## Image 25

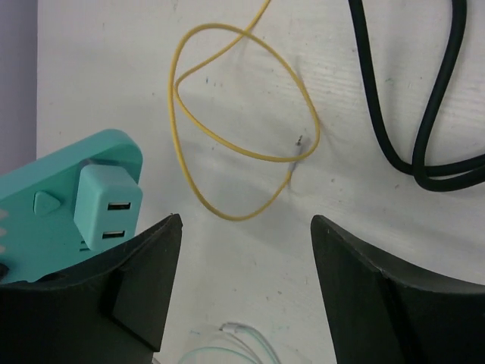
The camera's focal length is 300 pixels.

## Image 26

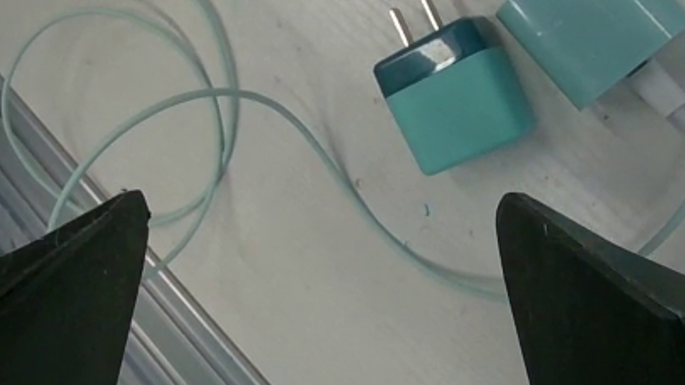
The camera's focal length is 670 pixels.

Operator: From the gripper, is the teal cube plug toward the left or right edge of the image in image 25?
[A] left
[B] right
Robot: [A]
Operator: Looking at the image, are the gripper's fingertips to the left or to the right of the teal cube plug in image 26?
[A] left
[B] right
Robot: [A]
